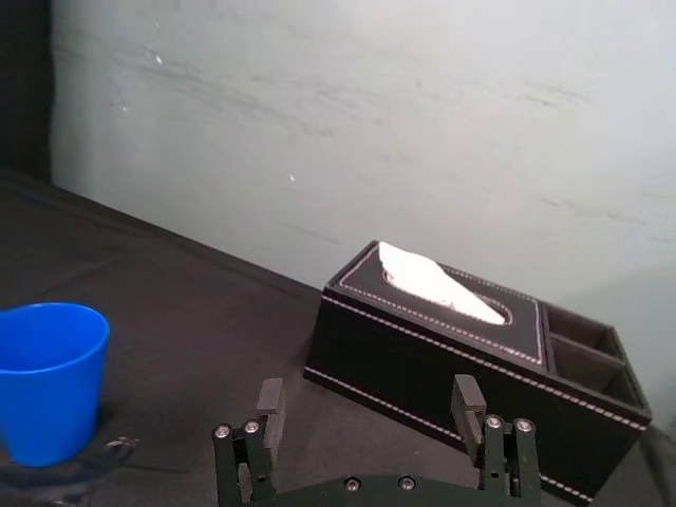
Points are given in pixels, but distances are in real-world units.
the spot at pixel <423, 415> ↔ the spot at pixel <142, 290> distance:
29.8 centimeters
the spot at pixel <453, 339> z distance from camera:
29.7 centimeters
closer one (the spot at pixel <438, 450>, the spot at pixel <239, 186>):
the spot at pixel <438, 450>
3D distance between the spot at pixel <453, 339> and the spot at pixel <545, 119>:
43.2 centimeters
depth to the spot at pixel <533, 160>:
60.1 centimeters
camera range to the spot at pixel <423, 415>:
33.2 centimeters
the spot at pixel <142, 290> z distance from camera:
42.2 centimeters
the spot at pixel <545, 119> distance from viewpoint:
58.0 centimeters
